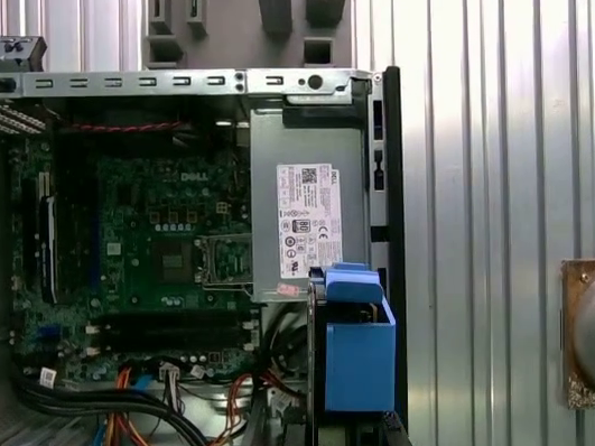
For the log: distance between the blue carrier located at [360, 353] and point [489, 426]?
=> ~41.4 centimeters.
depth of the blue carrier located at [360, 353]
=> ~12.4 centimeters.
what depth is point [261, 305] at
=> ~44.9 centimeters.
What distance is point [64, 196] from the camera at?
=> ~38.9 centimeters.
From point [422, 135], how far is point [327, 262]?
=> ~22.8 centimeters.
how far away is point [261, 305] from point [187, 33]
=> ~28.6 centimeters.
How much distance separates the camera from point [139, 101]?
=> ~29.9 centimeters.
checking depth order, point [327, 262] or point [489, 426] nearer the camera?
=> Point [327, 262].
